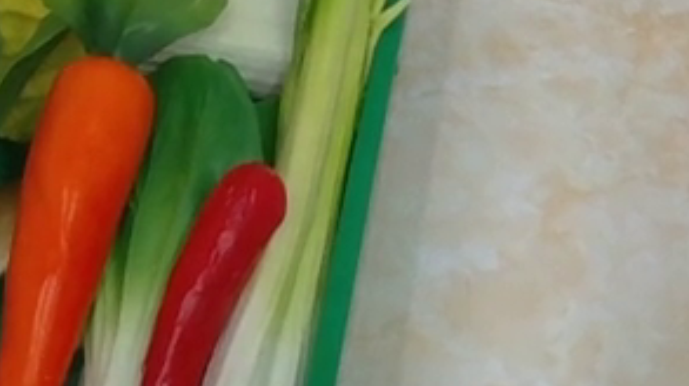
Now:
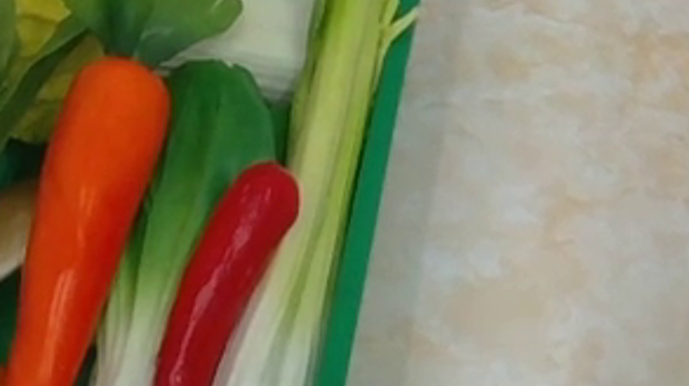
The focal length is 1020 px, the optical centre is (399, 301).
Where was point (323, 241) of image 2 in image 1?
[312, 239]
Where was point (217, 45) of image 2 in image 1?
[202, 40]
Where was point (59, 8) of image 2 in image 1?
[39, 6]
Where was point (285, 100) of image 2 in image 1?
[273, 93]
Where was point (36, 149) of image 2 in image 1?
[20, 149]
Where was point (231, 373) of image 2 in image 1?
[219, 378]
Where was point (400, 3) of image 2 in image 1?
out of view
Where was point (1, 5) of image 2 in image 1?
out of view
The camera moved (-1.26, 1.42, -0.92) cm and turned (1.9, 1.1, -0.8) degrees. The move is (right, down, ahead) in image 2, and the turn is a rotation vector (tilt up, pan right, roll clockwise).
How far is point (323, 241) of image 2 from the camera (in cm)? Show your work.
In image 1: (312, 239)
Lens distortion: small
Corrected for the turn = (312, 239) rotated by (-1.9, -1.1, 0.8) degrees = (293, 271)
Parallax in x = 293 - 323 = -30 px
Pixels from centre = 293 - 399 = -106 px
Depth = (focal length * move right - pixels from centre * move ahead) / parallax = (1020 * (-1.26) - (-106) * (-0.92)) / (-30) = (-1285.2 - 97.52) / (-30) = -1382.72 / (-30) = 46.1 cm
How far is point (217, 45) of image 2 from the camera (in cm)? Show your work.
In image 1: (202, 40)
Lens distortion: small
Corrected for the turn = (202, 40) rotated by (-1.9, -1.1, 0.8) degrees = (187, 72)
Parallax in x = 187 - 217 = -30 px
Pixels from centre = 187 - 399 = -212 px
Depth = (focal length * move right - pixels from centre * move ahead) / parallax = (1020 * (-1.26) - (-212) * (-0.92)) / (-30) = (-1285.2 - 195.04) / (-30) = -1480.24 / (-30) = 49.3 cm
